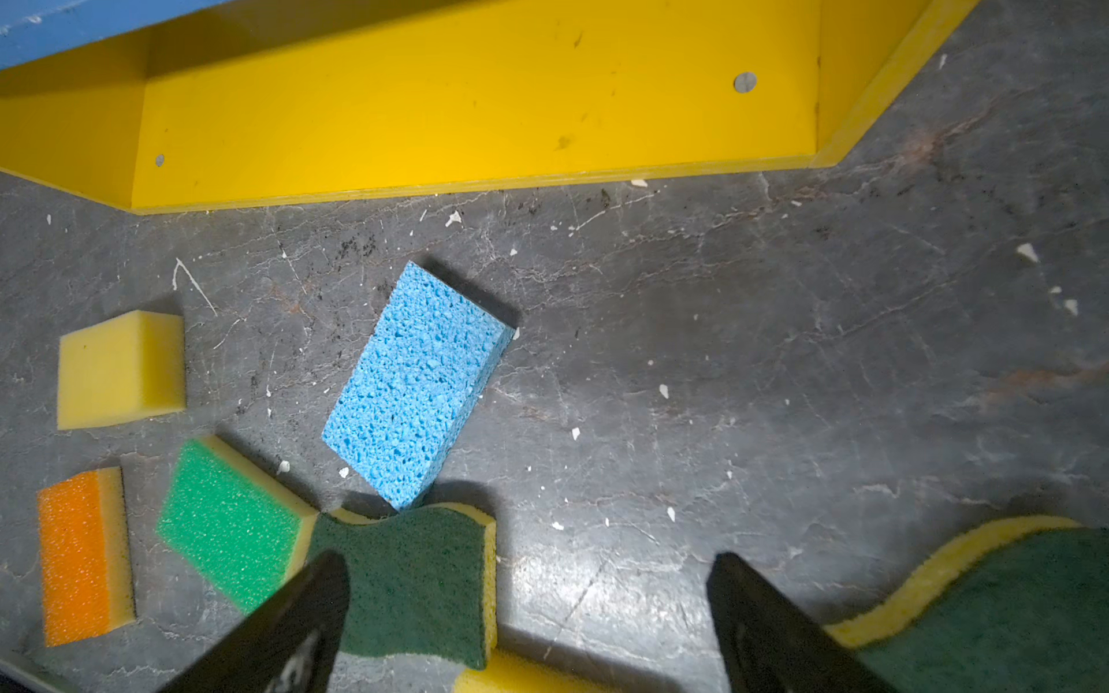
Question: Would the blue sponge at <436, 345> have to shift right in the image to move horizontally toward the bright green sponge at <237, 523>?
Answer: no

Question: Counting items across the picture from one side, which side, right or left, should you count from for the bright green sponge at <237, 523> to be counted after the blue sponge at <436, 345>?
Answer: right

